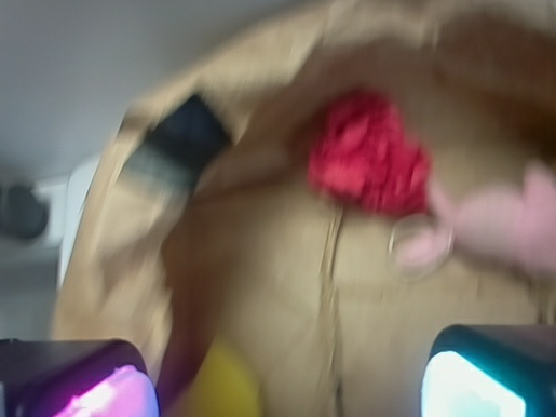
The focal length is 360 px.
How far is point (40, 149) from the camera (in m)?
0.224
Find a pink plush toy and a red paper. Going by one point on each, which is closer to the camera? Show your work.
Pink plush toy: pixel (531, 225), depth ≈ 15.5 cm
Red paper: pixel (369, 152), depth ≈ 17.6 cm
Comparison: 15.5 < 17.6
Answer: pink plush toy
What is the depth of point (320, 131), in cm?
19.8
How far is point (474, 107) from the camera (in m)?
0.190
